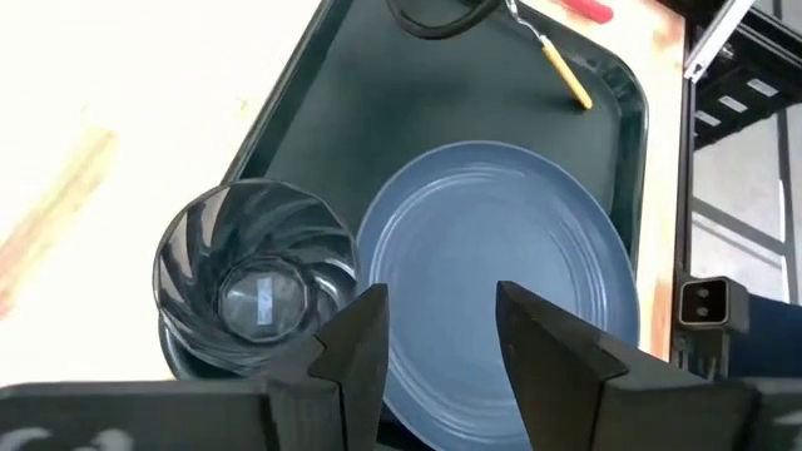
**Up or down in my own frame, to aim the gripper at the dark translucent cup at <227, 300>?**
Down.

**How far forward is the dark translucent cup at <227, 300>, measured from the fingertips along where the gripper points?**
Approximately 6 inches.

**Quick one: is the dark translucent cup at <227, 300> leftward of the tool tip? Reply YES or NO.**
YES

